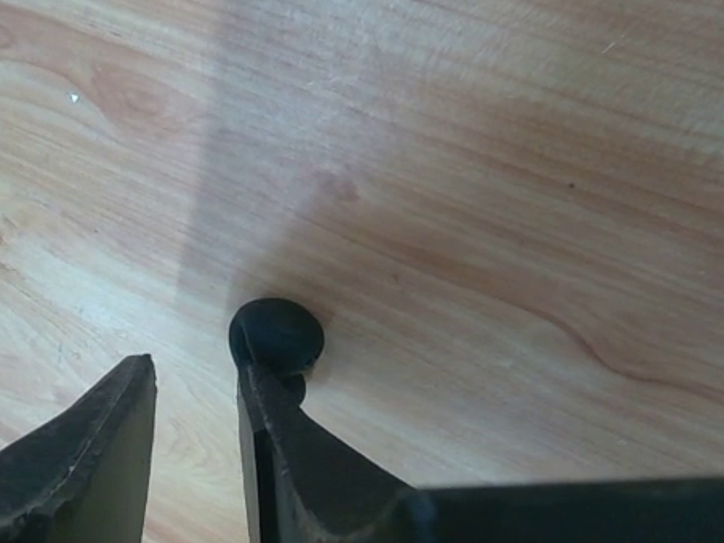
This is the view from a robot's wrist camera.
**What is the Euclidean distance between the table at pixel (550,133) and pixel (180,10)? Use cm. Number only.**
7.1

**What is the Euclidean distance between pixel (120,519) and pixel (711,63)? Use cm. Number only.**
11.0

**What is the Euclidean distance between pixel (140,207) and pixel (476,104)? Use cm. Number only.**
7.8

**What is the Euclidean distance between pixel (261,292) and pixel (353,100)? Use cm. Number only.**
4.9

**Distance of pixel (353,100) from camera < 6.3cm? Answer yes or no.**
No.

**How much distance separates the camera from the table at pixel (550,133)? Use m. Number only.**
0.119

